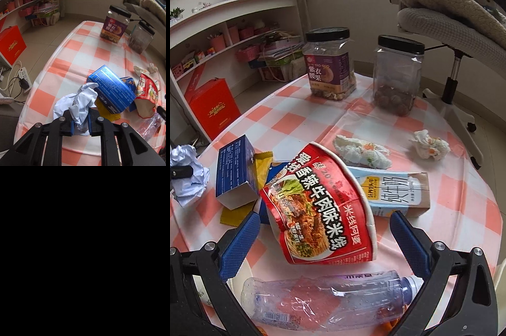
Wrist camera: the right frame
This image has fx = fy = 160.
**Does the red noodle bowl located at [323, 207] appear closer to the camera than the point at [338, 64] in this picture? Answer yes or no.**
yes

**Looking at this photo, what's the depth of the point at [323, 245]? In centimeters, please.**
Roughly 12.5 cm from the viewpoint.

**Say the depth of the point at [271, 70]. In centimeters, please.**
Roughly 101.8 cm.

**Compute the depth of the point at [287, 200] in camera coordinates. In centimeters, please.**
About 13.1 cm.

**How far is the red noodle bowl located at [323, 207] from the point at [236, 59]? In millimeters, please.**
About 1427 mm, straight-line.

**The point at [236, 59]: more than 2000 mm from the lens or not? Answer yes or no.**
no

